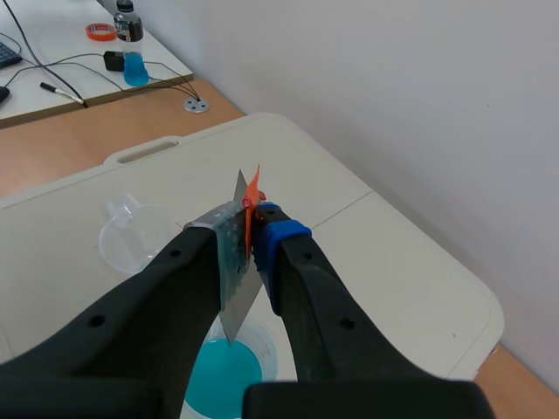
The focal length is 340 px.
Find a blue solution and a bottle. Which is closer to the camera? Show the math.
Blue solution: at (134, 69), depth ≈ 98.3 cm
Bottle: at (127, 21), depth ≈ 86.6 cm
Depths: 86.6 < 98.3
Answer: bottle
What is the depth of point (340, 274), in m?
0.472
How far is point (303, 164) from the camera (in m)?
0.599
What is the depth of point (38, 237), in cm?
42.5
